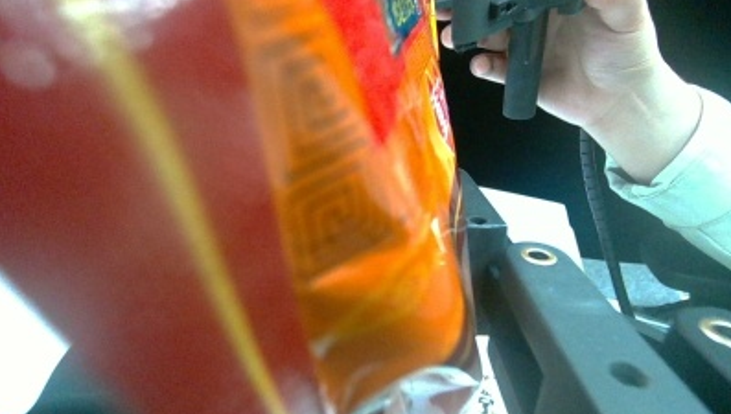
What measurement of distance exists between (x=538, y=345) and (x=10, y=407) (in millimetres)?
320

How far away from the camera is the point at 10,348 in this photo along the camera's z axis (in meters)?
0.275

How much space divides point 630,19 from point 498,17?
0.107 meters

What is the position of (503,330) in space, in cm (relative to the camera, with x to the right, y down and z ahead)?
(2.8, 2.5, 8.2)

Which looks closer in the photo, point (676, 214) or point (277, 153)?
point (277, 153)

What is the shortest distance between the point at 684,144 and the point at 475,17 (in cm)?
21.4

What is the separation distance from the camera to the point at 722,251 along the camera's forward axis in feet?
1.060

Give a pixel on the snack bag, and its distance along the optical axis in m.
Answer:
(245, 214), 0.046 m

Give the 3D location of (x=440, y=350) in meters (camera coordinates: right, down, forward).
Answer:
(0.013, 0.024, 0.068)

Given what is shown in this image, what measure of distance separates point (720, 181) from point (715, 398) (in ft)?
1.070

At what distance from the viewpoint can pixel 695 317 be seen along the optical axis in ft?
0.204

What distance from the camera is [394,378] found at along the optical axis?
65 mm

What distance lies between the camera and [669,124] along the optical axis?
28.7cm

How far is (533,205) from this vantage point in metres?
0.506

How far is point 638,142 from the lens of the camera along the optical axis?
0.976 feet

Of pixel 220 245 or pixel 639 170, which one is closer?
pixel 220 245

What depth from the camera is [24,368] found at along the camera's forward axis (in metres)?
0.263

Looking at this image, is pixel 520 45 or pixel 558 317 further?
pixel 520 45
